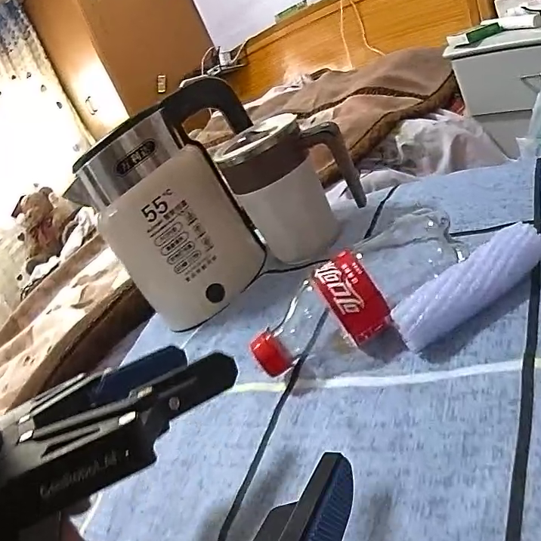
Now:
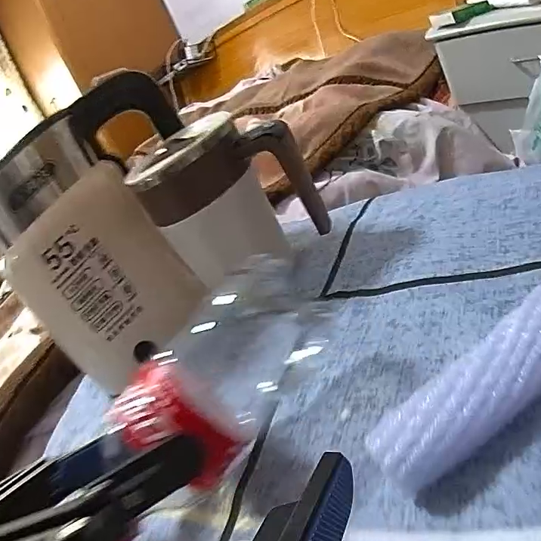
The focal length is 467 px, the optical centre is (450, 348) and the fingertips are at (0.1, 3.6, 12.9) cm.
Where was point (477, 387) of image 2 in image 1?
[461, 281]
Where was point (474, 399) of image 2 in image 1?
[459, 287]
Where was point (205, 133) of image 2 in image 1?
[276, 128]
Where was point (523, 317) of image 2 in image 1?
[493, 243]
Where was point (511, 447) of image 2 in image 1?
[484, 322]
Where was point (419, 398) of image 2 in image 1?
[425, 287]
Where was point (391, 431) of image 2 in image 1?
[406, 305]
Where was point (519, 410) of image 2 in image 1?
[489, 300]
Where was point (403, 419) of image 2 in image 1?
[414, 298]
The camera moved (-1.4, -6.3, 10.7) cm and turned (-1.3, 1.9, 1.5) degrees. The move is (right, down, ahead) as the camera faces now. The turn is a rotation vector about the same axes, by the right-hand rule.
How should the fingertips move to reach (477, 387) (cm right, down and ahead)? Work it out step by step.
Match in image 1: (461, 281)
Lens distortion: small
With the camera's turn undone = (461, 281) rotated by (1.3, -1.9, -1.5) degrees = (444, 270)
Disparity in y = 270 - 387 = -117 px
Pixels from centre = 270 - 348 = -78 px
Depth = (focal length * move down - pixels from centre * move ahead) / disparity = (467 * (-6.3) - (-78) * 10.7) / (-117) = (-2942.1 - (-834.6)) / (-117) = -2107.5 / (-117) = 18.0 cm
Right of the camera = (x - centre x) * depth / focal length = (477 - 450) * 18.0 / 467 = 1.0 cm
Down from the camera = (y - centre y) * depth / focal length = (387 - 348) * 18.0 / 467 = 1.5 cm
From the fingertips = (right, down, depth) - fingertips = (1.0, 1.5, 18.0) - (0.1, 3.6, 12.9) = (0.9, -2.1, 5.1) cm
Between the fingers? no
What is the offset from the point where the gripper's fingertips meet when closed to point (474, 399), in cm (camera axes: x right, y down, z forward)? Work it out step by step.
Match in image 1: (459, 287)
Lens distortion: small
With the camera's turn undone = (459, 287) rotated by (1.3, -1.9, -1.5) degrees = (442, 276)
Disparity in y = 276 - 399 = -123 px
Pixels from centre = 276 - 348 = -72 px
Depth = (focal length * move down - pixels from centre * move ahead) / disparity = (467 * (-6.3) - (-72) * 10.7) / (-123) = (-2942.1 - (-770.4)) / (-123) = -2171.7 / (-123) = 17.7 cm
Right of the camera = (x - centre x) * depth / focal length = (474 - 450) * 17.7 / 467 = 0.9 cm
Down from the camera = (y - centre y) * depth / focal length = (399 - 348) * 17.7 / 467 = 1.9 cm
From the fingertips = (right, down, depth) - fingertips = (0.9, 1.9, 17.7) - (0.1, 3.6, 12.9) = (0.8, -1.7, 4.8) cm
Between the fingers? no
